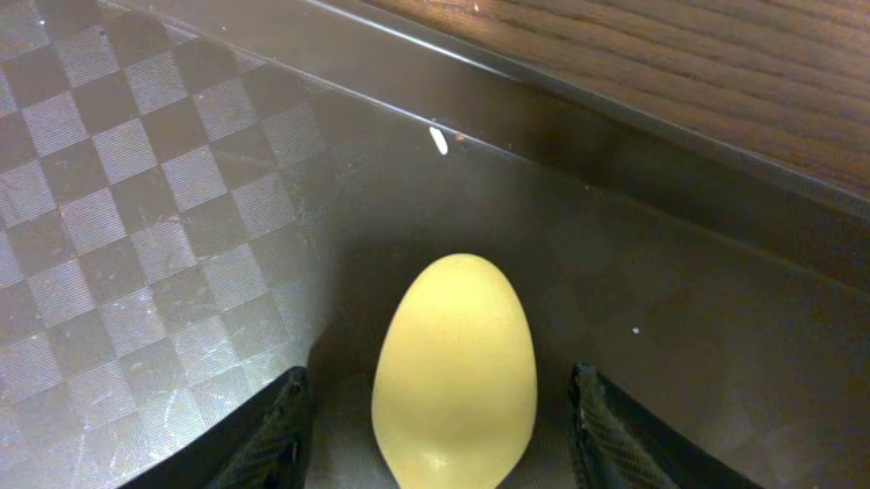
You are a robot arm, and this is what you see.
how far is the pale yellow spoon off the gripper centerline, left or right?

0.5 centimetres right

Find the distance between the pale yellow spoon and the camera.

8.6 centimetres

